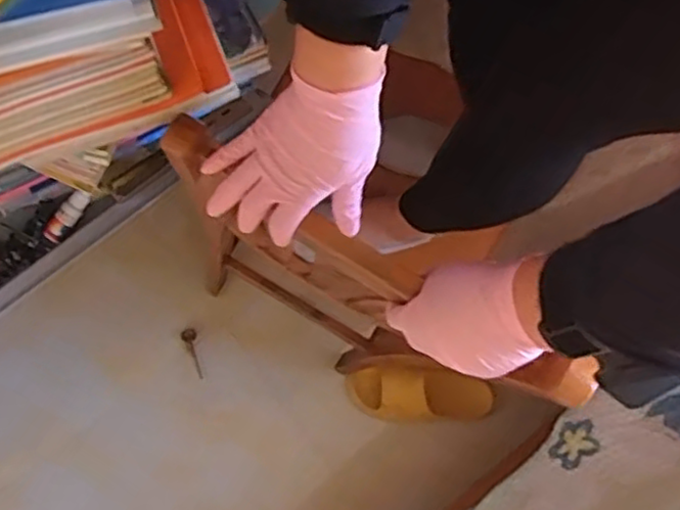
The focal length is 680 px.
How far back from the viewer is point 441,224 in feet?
2.788

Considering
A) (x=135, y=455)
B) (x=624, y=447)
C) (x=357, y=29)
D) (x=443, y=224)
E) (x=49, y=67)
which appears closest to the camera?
(x=357, y=29)

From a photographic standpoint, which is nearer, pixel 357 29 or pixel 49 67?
pixel 357 29

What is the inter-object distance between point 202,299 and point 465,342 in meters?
0.897

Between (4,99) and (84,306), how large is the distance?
89.9cm

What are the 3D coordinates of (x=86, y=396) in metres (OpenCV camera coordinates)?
(-0.489, 0.273, 1.256)

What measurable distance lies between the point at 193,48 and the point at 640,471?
69.9 cm

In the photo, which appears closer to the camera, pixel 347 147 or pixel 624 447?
pixel 347 147

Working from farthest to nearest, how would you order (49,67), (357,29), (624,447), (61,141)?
(624,447), (61,141), (49,67), (357,29)

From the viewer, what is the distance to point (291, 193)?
529 millimetres

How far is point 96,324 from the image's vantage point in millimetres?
1290

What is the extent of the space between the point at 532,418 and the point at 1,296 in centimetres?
104.6

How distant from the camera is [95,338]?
1.285 m

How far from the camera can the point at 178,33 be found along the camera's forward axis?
0.524 metres

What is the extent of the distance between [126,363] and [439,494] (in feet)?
2.058

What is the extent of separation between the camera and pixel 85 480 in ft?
4.008

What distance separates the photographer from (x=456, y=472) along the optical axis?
4.504 feet

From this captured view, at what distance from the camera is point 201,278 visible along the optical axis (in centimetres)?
136.3

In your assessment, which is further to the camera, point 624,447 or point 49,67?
point 624,447

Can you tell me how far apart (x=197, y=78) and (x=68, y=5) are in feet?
0.423

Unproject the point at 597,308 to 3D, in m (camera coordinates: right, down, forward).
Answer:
(0.132, 0.027, 0.414)

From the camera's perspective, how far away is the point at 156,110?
529 mm

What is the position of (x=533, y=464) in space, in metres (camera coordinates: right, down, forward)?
(0.235, 0.270, 0.989)
